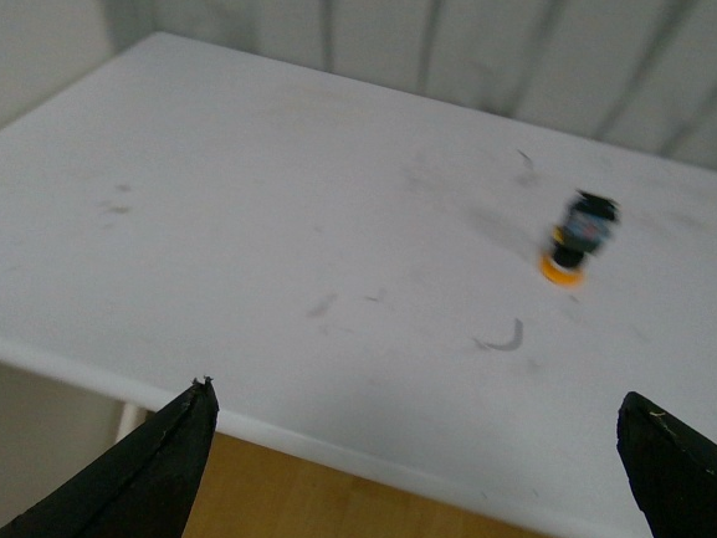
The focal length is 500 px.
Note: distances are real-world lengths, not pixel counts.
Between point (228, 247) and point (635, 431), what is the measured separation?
0.375 m

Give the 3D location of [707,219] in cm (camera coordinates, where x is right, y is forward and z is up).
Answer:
(38.5, 53.8, 5.5)

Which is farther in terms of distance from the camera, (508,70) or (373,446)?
(508,70)

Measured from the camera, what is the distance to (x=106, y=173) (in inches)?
18.94

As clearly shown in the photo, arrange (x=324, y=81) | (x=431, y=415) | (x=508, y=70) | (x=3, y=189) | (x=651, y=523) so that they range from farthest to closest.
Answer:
(x=324, y=81), (x=508, y=70), (x=3, y=189), (x=431, y=415), (x=651, y=523)

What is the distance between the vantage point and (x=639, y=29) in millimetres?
505

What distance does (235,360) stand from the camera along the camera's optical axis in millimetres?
344

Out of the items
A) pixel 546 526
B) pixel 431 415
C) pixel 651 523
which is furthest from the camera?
pixel 431 415

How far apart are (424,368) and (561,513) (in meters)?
0.125

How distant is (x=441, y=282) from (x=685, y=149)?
0.400m

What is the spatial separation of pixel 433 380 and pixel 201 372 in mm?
160

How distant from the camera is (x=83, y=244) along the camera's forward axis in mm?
410

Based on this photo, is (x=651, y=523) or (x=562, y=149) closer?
(x=651, y=523)

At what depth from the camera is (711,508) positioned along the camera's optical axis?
0.074m

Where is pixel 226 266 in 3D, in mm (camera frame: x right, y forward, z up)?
(-108, 410, 2)

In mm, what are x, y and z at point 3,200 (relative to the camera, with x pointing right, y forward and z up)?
(-312, 436, 60)

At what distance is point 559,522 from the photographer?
0.946 feet

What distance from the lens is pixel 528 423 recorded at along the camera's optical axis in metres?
0.334

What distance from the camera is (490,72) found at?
1.937ft

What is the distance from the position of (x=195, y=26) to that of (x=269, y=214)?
1.151 feet

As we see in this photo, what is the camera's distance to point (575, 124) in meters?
0.609

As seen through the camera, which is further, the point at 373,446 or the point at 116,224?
the point at 116,224

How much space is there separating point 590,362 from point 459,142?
1.038 ft
